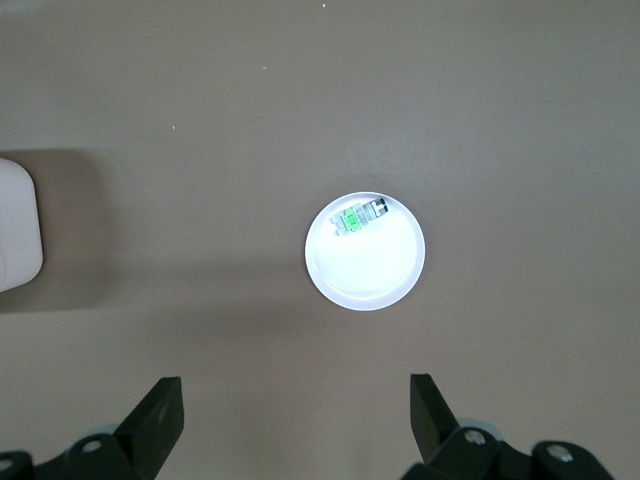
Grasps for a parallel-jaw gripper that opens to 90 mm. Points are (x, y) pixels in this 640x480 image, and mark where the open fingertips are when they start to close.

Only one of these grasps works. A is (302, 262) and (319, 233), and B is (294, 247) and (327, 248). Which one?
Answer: B

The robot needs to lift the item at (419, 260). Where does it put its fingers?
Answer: [[312, 289], [330, 275]]

